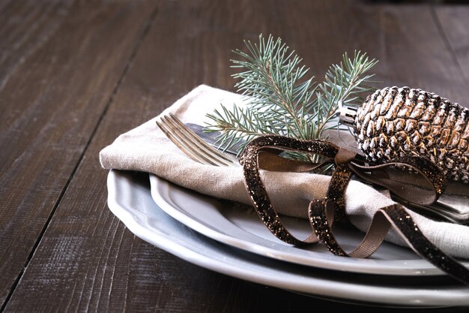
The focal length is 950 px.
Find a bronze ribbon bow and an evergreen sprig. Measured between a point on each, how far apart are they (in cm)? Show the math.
Bronze ribbon bow: pixel (336, 198), depth ≈ 49.7 cm
Evergreen sprig: pixel (286, 94), depth ≈ 56.1 cm
Difference across the image ≈ 6.3 cm
Depth difference = 56.1 - 49.7 = 6.4 cm
Distance = sqrt(difference across the image^2 + depth difference^2) = sqrt(6.3^2 + 6.4^2) = 9.0 cm
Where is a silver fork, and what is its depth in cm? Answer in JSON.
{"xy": [192, 142], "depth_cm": 55.8}
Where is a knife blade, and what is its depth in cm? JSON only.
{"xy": [213, 138], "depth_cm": 57.1}
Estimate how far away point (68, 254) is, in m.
0.512
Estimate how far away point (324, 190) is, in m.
0.505
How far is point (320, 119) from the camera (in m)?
0.563
